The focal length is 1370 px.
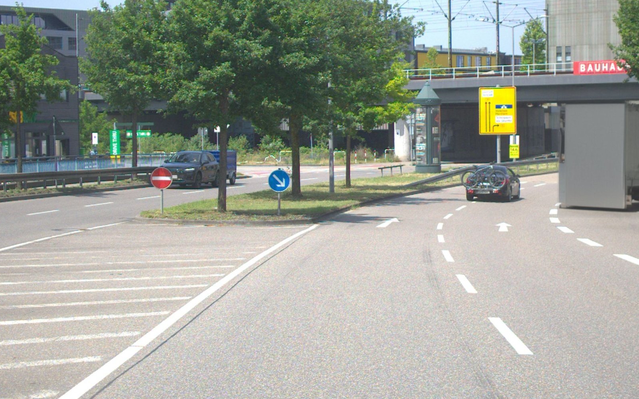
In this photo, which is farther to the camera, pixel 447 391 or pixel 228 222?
pixel 228 222

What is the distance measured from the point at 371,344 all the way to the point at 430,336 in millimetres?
910

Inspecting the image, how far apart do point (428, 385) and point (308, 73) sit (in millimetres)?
27066

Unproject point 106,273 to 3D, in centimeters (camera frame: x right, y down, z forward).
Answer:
(-301, 104, 1934)

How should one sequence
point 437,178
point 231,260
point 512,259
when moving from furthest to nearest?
point 437,178
point 512,259
point 231,260

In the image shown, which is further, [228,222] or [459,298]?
[228,222]

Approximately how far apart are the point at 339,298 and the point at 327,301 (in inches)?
11.5

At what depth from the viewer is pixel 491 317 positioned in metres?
14.7

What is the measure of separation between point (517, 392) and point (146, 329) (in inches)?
183

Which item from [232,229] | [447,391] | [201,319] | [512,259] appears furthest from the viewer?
[232,229]

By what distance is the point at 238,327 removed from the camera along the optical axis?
13.3 meters

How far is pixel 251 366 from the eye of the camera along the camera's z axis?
35.1ft

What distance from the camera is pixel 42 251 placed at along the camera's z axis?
78.1 ft

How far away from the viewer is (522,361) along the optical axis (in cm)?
1121

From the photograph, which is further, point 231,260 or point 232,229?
point 232,229

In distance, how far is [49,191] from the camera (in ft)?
163

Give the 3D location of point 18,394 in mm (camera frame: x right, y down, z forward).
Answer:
(-2006, 1297, 9158)

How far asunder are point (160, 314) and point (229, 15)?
22.7 meters

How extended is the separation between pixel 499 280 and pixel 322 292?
138 inches

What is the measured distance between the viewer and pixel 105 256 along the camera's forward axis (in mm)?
22921

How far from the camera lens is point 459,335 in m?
13.0

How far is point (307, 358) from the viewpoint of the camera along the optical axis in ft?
36.7

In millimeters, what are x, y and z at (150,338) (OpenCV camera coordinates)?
(-1517, 1246, 12327)
